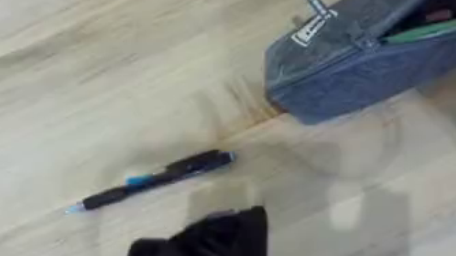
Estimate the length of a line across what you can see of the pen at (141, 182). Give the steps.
Real size ≈ 14.4 cm
Endpoints: (71, 206), (233, 153)
Size in pixels = sqrt((233 - 71)^2 + (206 - 153)^2) = 170 px
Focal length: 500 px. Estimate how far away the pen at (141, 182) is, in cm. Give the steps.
Depth = focal length * real size / size in pixels = 500 * 14.4 / 170 = 42.4 cm
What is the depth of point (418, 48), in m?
0.35
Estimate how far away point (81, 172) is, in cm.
42.1
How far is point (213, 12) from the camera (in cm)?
43.0
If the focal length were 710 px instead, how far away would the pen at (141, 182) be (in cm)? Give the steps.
Depth = focal length * real size / size in pixels = 710 * 14.4 / 170 = 60.1 cm
